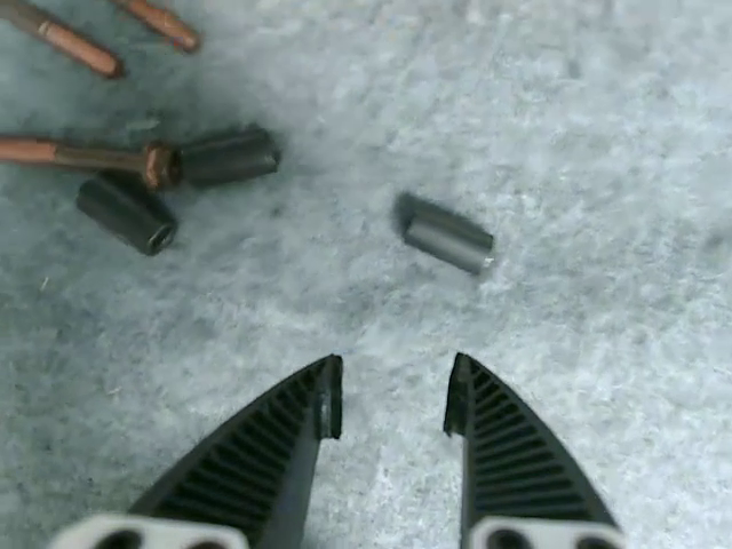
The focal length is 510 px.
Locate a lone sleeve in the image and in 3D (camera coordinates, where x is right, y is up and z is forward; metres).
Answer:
[447, 235], at (0.027, 0.016, 0.201)

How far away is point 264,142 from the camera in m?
0.200

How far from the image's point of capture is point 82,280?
0.213 m

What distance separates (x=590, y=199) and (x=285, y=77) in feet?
0.444

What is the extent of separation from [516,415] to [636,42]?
0.588ft

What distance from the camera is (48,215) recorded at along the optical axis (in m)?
0.212

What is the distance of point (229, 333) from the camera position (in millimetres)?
213

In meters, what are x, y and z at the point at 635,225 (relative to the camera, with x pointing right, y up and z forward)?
(0.106, 0.020, 0.214)

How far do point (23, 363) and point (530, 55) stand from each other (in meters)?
0.244

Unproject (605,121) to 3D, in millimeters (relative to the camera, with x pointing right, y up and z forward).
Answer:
(93, 63, 213)

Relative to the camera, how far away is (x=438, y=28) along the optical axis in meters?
0.211

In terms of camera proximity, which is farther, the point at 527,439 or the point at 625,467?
the point at 625,467

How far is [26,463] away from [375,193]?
18.4 cm

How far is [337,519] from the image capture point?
217 millimetres

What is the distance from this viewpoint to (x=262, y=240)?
21.3 centimetres

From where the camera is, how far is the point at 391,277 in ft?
0.703

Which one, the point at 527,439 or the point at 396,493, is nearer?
the point at 527,439
